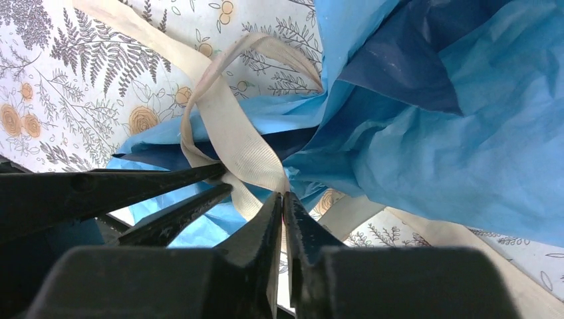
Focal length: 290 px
How far back from the lens is the spot at (269, 248) in cm? Reply in plain English. Answer: I'd say 7.8 cm.
Range to the spot at (3, 130) in cm? Reply in plain English. Answer: The camera is 35.6 cm from the spot at (3, 130).
Which one is less deep in the scene, the spot at (170, 208) or the spot at (112, 16)? Reply in plain English. Answer: The closer one is the spot at (170, 208).
Could you work out the distance between the spot at (316, 43) and the spot at (378, 32) in cm? Reply in plain English. Answer: Straight line: 9.3 cm.
If you measured straight from the spot at (112, 16) to the spot at (3, 130) with a ruler, what would you get in cm? Reply in plain English. Answer: Around 24.2 cm, point to point.
